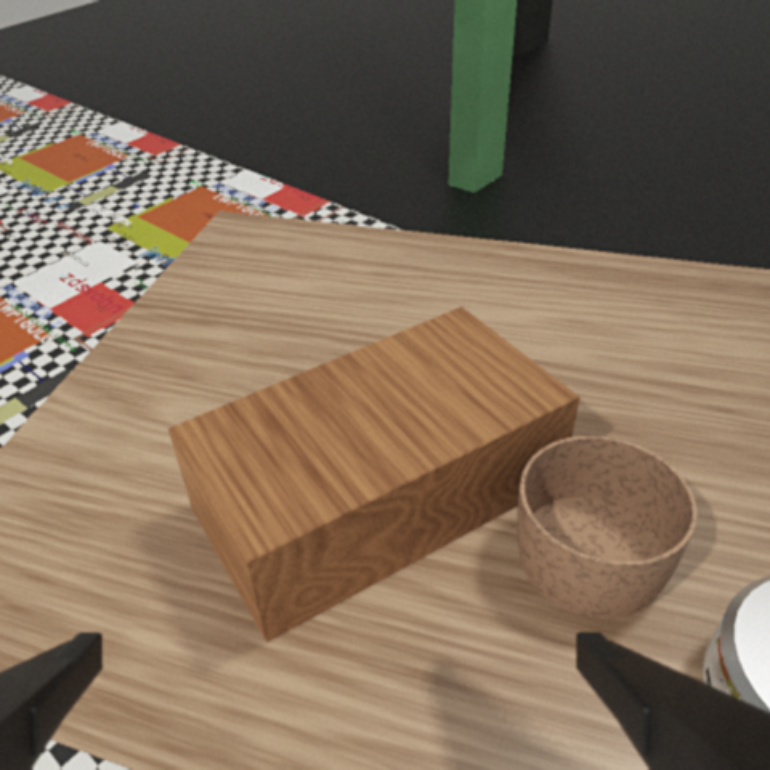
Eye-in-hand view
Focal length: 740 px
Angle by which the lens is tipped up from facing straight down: 49°
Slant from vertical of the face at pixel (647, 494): 4°
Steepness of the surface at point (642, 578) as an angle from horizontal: 89°
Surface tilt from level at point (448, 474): 90°
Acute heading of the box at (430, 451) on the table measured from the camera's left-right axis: 33°
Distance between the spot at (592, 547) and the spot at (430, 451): 9.5 cm
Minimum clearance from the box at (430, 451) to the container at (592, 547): 0.6 cm
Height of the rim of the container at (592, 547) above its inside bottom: 4.0 cm
